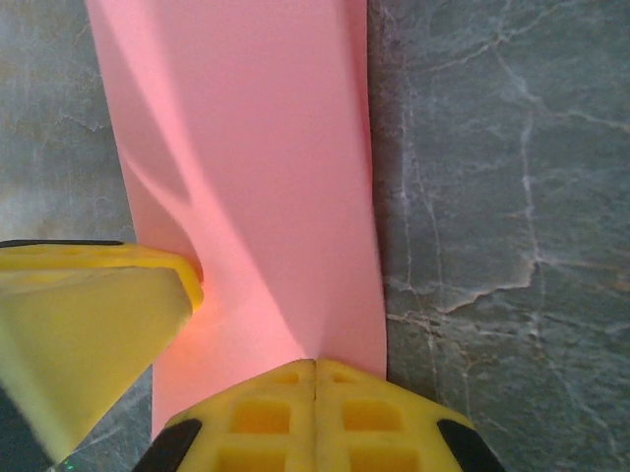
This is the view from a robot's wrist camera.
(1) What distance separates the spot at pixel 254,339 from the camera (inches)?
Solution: 4.3 inches
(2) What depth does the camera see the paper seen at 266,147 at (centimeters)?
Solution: 9.8 centimeters
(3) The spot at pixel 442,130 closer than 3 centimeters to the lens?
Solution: No
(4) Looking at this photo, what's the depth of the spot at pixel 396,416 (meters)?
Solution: 0.069 meters
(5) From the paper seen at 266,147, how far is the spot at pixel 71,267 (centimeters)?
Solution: 6.5 centimeters
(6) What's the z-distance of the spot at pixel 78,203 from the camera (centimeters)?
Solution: 20.1 centimeters
